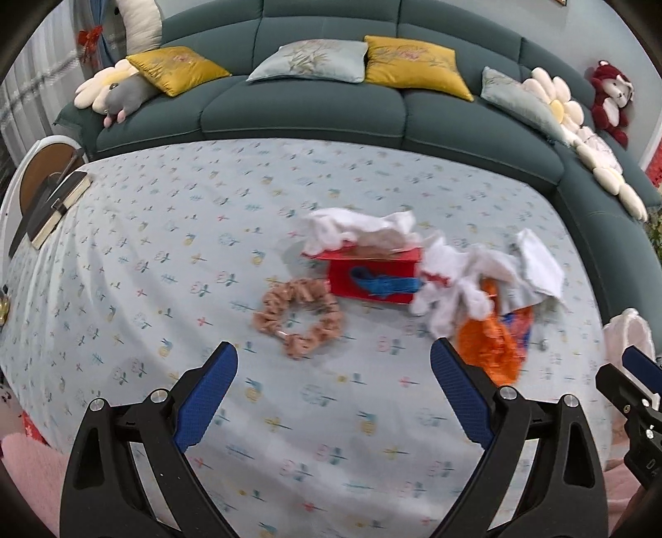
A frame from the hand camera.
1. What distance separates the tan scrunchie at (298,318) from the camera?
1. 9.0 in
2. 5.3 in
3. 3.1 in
1
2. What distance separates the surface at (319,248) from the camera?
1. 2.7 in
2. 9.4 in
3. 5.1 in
2
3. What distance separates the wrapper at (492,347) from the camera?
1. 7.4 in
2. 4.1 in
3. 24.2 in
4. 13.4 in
1
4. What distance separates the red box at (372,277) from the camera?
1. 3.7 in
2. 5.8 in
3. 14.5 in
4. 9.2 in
4
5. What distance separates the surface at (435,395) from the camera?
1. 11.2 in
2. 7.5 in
2
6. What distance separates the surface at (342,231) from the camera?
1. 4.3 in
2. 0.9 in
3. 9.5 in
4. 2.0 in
3
